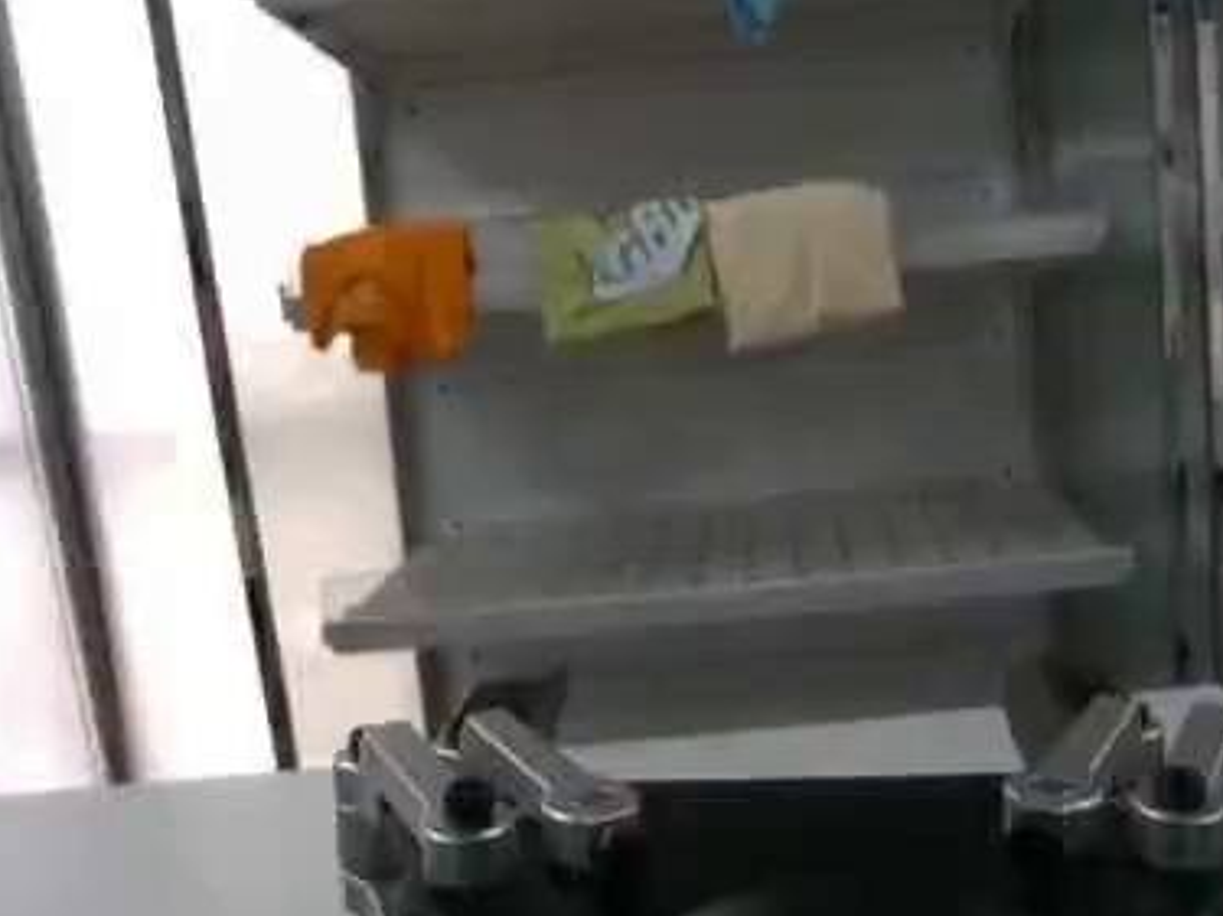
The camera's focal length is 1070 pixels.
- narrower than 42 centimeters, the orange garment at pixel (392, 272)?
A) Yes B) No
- A
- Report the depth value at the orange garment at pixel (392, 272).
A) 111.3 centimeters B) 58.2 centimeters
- A
